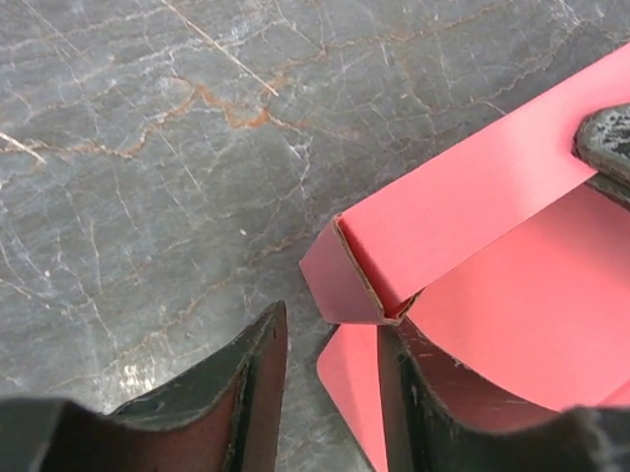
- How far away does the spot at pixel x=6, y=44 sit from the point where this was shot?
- Roughly 18.8 centimetres.
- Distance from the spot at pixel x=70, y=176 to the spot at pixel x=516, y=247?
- Estimated: 17.1 centimetres.
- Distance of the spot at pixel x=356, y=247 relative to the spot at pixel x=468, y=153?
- About 3.5 centimetres, straight-line.
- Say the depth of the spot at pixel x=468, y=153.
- 11.5 centimetres.
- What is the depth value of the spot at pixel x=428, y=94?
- Somewhere near 20.3 centimetres.
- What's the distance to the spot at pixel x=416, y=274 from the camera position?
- I'd estimate 10.9 centimetres.
